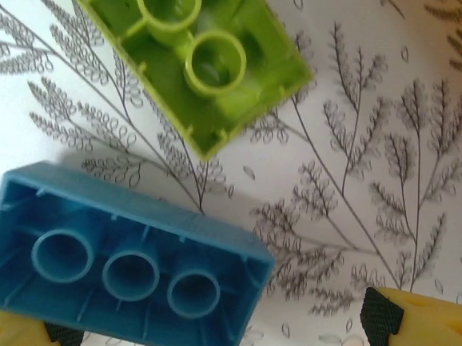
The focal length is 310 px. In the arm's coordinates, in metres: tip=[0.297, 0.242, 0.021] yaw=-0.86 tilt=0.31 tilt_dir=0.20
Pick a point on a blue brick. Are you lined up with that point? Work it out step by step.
Blue brick: at (121, 270)
Where the gripper would land: (223, 304)
Error right in the picture ~ -0.028 m
Error up in the picture ~ 0.016 m
Picture right, in the arm's axes = (cos(yaw), sin(yaw)) = (cos(-0.86), sin(-0.86)) = (0.652, -0.758)
Picture up, in the arm's axes = (-sin(yaw), cos(yaw)) = (0.758, 0.652)
Move = error right * picture right + error up * picture up = -0.028 * (0.652, -0.758) + 0.016 * (0.758, 0.652) = (-0.006, 0.032) m
Target = tip + move = (0.297, 0.242) + (-0.006, 0.032) = (0.291, 0.274) m
Length of the move = sqrt((-0.006)**2 + 0.032**2) = 0.033 m
Lined up (within 0.02 m)? 0.033 >= 0.02, so no
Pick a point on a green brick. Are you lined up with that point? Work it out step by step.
Green brick: at (201, 62)
Where the gripper would land: (223, 304)
Error right in the picture ~ -0.005 m
Error up in the picture ~ 0.069 m
Picture right, in the arm's axes = (cos(yaw), sin(yaw)) = (cos(-0.86), sin(-0.86)) = (0.652, -0.758)
Picture up, in the arm's axes = (-sin(yaw), cos(yaw)) = (0.758, 0.652)
Move = error right * picture right + error up * picture up = -0.005 * (0.652, -0.758) + 0.069 * (0.758, 0.652) = (0.049, 0.049) m
Target = tip + move = (0.297, 0.242) + (0.049, 0.049) = (0.346, 0.291) m
Length of the move = sqrt(0.049**2 + 0.049**2) = 0.069 m
Lined up (within 0.02 m)? 0.069 >= 0.02, so no
